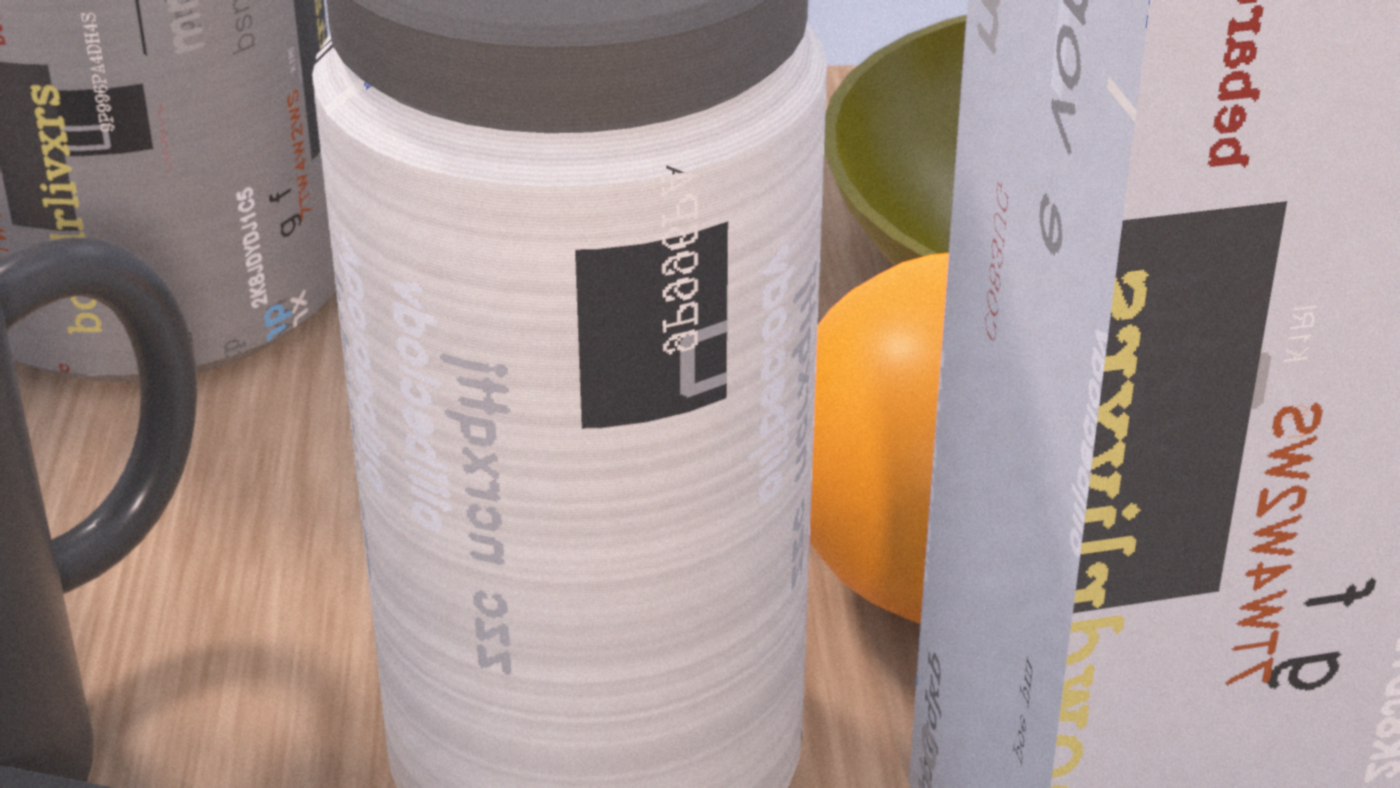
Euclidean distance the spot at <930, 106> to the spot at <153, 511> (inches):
9
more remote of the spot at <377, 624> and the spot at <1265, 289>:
spot at <377, 624>
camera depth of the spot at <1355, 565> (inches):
11
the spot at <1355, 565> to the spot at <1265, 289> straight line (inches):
2
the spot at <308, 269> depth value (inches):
19
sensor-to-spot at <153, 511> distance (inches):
16
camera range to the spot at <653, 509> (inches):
12
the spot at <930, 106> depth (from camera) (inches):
21
